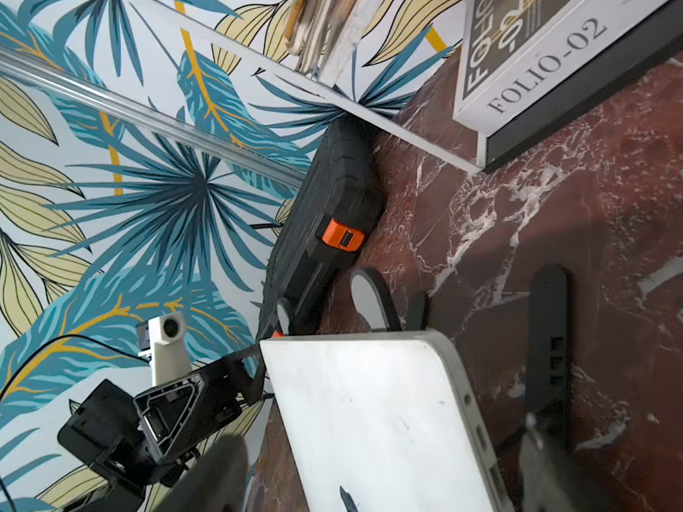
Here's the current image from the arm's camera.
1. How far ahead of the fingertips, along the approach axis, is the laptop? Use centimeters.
Around 4.5 centimetres forward.
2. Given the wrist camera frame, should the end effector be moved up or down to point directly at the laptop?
It has to go down to point at the laptop.
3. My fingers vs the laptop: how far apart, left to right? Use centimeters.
Estimate: 1.3 centimetres right.
